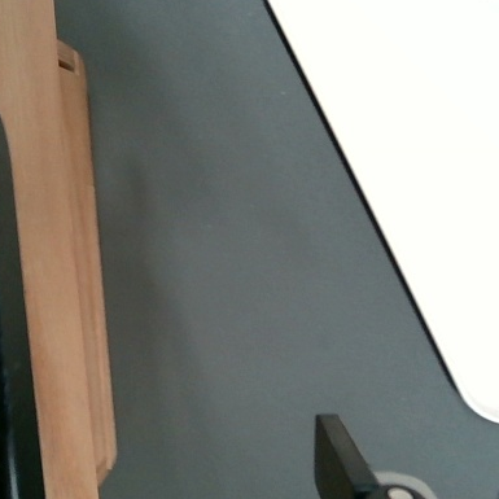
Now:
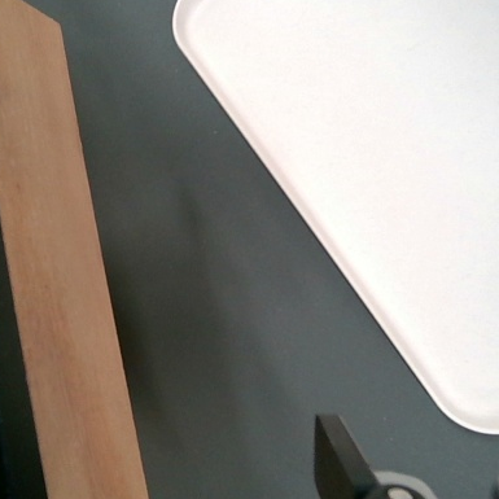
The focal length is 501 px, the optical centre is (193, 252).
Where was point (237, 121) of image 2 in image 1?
[313, 85]
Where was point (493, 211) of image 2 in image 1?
out of view
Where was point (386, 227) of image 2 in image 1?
[445, 224]
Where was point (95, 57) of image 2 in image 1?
out of view
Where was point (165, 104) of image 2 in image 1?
[232, 48]
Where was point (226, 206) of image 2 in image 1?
[283, 174]
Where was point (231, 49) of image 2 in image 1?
[320, 5]
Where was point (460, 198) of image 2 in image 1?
out of view
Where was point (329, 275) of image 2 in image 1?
[378, 261]
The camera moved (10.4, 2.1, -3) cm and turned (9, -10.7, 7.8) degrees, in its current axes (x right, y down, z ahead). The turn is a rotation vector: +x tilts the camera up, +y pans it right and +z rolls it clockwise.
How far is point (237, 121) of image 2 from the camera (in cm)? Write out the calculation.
In image 1: (313, 85)
Lens distortion: small
Without the rotation = (313, 85) rotated by (-9, 10.7, -7.8) degrees = (391, 140)
Disparity in x = 391 - 237 = 154 px
Pixels from centre = 391 - 193 = 198 px
Depth = (focal length × move right - pixels from centre × move ahead) / disparity = (501 × 10.4 - 198 × (-3)) / 154 = (5210.4 - (-594)) / 154 = 5804.4 / 154 = 37.7 cm
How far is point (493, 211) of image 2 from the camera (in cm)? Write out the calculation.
In image 1: out of view, so can't triangulate
Depth ≈ 31.1 cm
